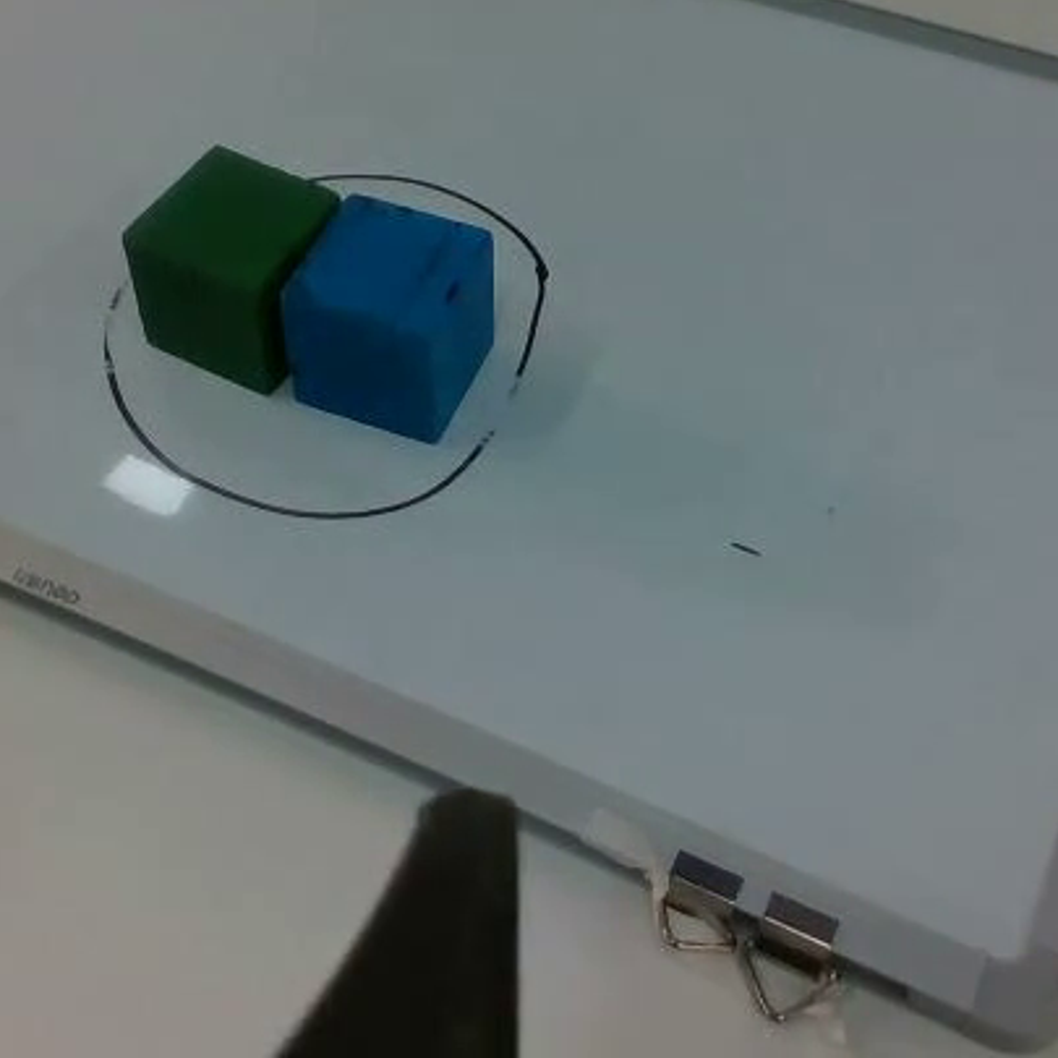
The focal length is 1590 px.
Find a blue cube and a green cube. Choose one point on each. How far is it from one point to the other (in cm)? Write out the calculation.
Blue cube: at (385, 306), depth: about 46.5 cm
Green cube: at (223, 236), depth: about 48.5 cm
Gap across the image: about 5.6 cm
Depth gap = 48.5 - 46.5 = 2.0 cm
Distance = sqrt(gap across the image^2 + depth gap^2) = sqrt(5.6^2 + 2.0^2) = 5.9 cm
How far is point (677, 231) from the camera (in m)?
0.56
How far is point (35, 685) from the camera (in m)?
0.45
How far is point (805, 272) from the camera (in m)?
0.55
